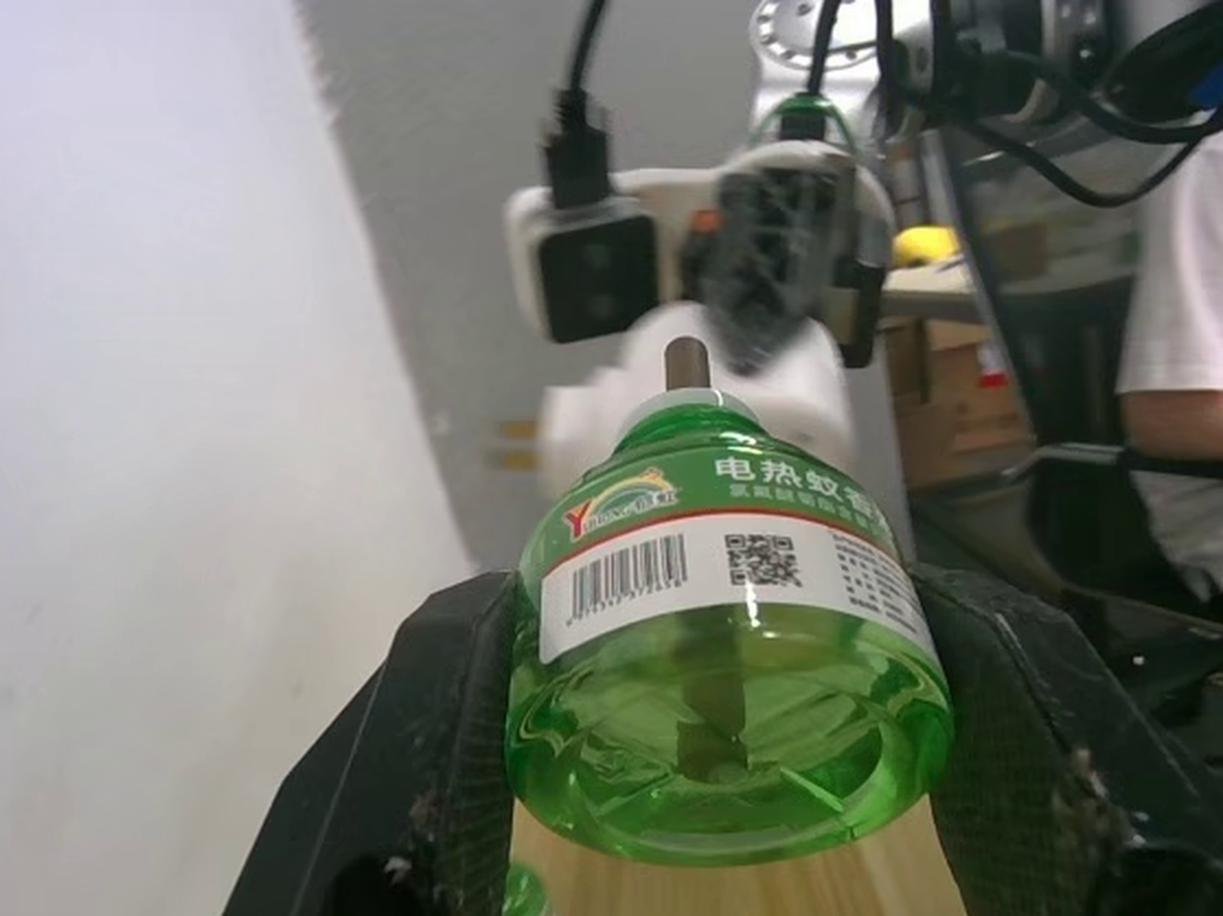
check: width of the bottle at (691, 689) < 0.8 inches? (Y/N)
N.

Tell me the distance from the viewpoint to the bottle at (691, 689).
It's roughly 7.4 centimeters from the lens.

